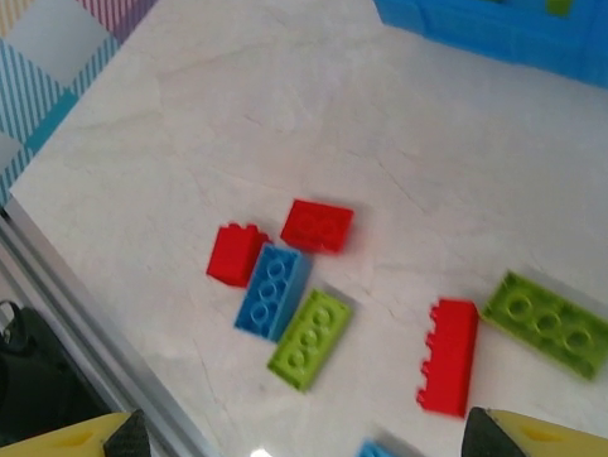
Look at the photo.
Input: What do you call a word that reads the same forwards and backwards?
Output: a palindrome
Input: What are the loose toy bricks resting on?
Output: a pale tabletop
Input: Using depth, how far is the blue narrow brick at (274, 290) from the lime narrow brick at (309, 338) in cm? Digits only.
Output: 4.2
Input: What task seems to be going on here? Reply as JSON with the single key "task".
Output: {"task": "picking up or sorting toy bricks"}
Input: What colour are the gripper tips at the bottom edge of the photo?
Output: The gripper tips are yellow and black.
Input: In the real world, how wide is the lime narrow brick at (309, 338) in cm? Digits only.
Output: 3.4
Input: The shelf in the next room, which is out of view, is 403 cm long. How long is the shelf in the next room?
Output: The shelf in the next room is 403 cm long.
